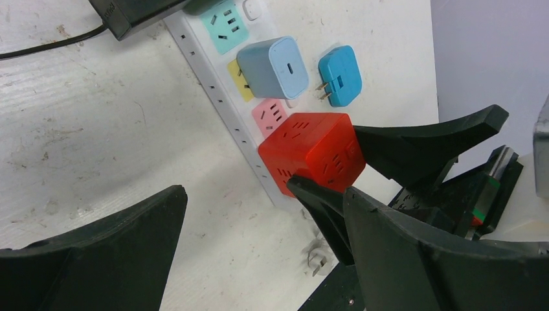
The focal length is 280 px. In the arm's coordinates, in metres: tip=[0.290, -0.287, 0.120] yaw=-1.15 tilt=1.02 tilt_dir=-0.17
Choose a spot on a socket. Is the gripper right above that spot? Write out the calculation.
Socket: pixel (222, 19)
Spot straight below the gripper: (177, 168)
Gap right in the picture: about 0.023 m
Gap up in the picture: about 0.115 m
Picture right, in the arm's axes = (cos(yaw), sin(yaw)) = (cos(-1.15), sin(-1.15)) = (0.408, -0.913)
Picture up, in the arm's axes = (-sin(yaw), cos(yaw)) = (0.913, 0.408)
Move = gap right * picture right + gap up * picture up = 0.023 * (0.408, -0.913) + 0.115 * (0.913, 0.408) = (0.114, 0.026) m
Target = tip + move = (0.290, -0.287) + (0.114, 0.026) = (0.404, -0.261) m
Length of the move = sqrt(0.114^2 + 0.026^2) = 0.117 m
Lined up (within 0.02 m)? 0.117 >= 0.02, so no
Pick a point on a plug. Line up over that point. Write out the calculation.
Plug: pixel (338, 66)
Spot straight below the gripper: (177, 168)
Gap right in the picture: about 0.190 m
Gap up in the picture: about 0.108 m
Picture right, in the arm's axes = (cos(yaw), sin(yaw)) = (cos(-1.15), sin(-1.15)) = (0.408, -0.913)
Picture up, in the arm's axes = (-sin(yaw), cos(yaw)) = (0.913, 0.408)
Move = gap right * picture right + gap up * picture up = 0.190 * (0.408, -0.913) + 0.108 * (0.913, 0.408) = (0.176, -0.129) m
Target = tip + move = (0.290, -0.287) + (0.176, -0.129) = (0.466, -0.416) m
Length of the move = sqrt(0.176^2 + (-0.129)^2) = 0.218 m
Lined up before the move (within 0.02 m)? 0.218 >= 0.02, so no
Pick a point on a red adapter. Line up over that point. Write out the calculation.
Red adapter: pixel (311, 148)
Spot straight below the gripper: (177, 168)
Gap right in the picture: about 0.064 m
Gap up in the picture: about 0.018 m
Picture right, in the arm's axes = (cos(yaw), sin(yaw)) = (cos(-1.15), sin(-1.15)) = (0.408, -0.913)
Picture up, in the arm's axes = (-sin(yaw), cos(yaw)) = (0.913, 0.408)
Move = gap right * picture right + gap up * picture up = 0.064 * (0.408, -0.913) + 0.018 * (0.913, 0.408) = (0.043, -0.051) m
Target = tip + move = (0.290, -0.287) + (0.043, -0.051) = (0.333, -0.338) m
Length of the move = sqrt(0.043^2 + (-0.051)^2) = 0.067 m
Lined up before the move (within 0.02 m)? 0.067 >= 0.02, so no
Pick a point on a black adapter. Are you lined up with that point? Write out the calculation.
Black adapter: pixel (126, 15)
Spot straight below the gripper: (177, 168)
Gap right in the picture: about -0.053 m
Gap up in the picture: about 0.086 m
Picture right, in the arm's axes = (cos(yaw), sin(yaw)) = (cos(-1.15), sin(-1.15)) = (0.408, -0.913)
Picture up, in the arm's axes = (-sin(yaw), cos(yaw)) = (0.913, 0.408)
Move = gap right * picture right + gap up * picture up = -0.053 * (0.408, -0.913) + 0.086 * (0.913, 0.408) = (0.057, 0.083) m
Target = tip + move = (0.290, -0.287) + (0.057, 0.083) = (0.347, -0.204) m
Length of the move = sqrt(0.057^2 + 0.083^2) = 0.101 m
Lined up (within 0.02 m)? 0.101 >= 0.02, so no
